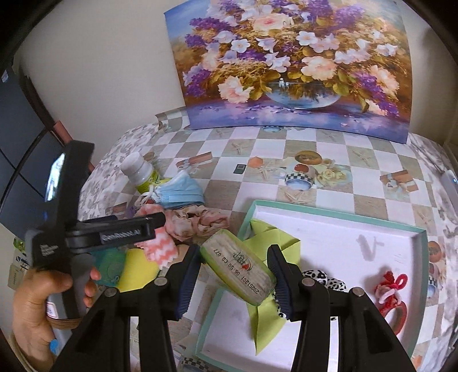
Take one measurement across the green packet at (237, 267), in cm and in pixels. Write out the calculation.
Real size ≈ 2.4 cm
Edge pixels: (223, 282), (253, 252)
Size in pixels = sqrt((253 - 223)^2 + (282 - 252)^2) = 42 px
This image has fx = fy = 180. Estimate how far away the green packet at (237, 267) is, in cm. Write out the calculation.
Distance from the camera = focal length * real size / size in pixels = 180 * 2.4 / 42 = 10.3 cm
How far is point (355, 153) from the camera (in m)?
0.281
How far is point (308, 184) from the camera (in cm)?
27.7
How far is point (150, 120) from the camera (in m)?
0.633
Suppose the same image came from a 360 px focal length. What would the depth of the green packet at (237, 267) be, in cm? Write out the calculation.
Distance from the camera = focal length * real size / size in pixels = 360 * 2.4 / 42 = 20.6 cm
